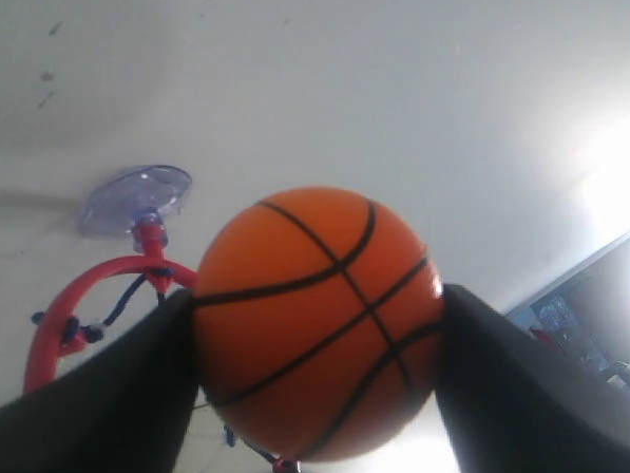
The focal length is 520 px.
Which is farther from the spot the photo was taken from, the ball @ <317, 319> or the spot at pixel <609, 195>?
The spot at pixel <609, 195>.
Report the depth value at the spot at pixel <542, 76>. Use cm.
27.8 cm.
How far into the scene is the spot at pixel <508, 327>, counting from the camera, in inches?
3.4 in.
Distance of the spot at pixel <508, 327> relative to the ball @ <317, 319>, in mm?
31 mm.
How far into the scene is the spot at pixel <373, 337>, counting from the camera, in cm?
9.1 cm.
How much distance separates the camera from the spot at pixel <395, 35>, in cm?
18.0 cm.
